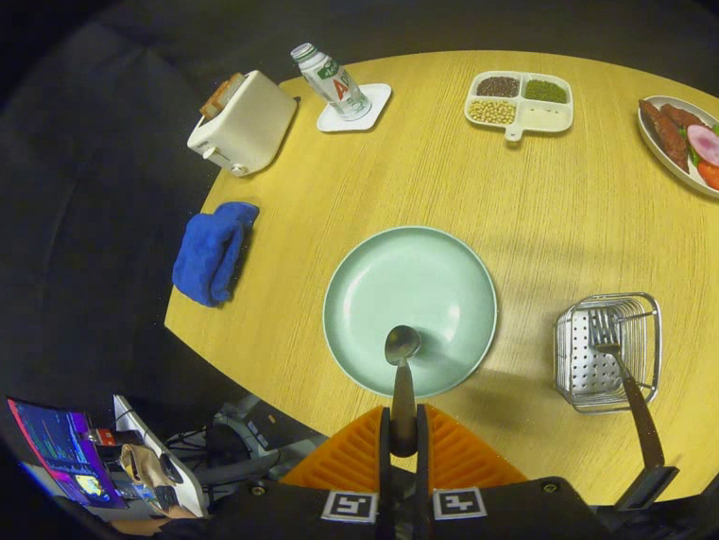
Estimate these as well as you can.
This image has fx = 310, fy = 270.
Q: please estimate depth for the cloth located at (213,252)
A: about 46.2 cm
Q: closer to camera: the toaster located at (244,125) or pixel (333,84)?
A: pixel (333,84)
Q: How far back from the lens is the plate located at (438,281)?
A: about 32.7 cm
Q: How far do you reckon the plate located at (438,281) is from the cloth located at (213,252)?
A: about 35.4 cm
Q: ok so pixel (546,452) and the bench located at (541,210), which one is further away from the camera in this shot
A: the bench located at (541,210)
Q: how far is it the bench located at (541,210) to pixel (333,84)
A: about 38.3 cm
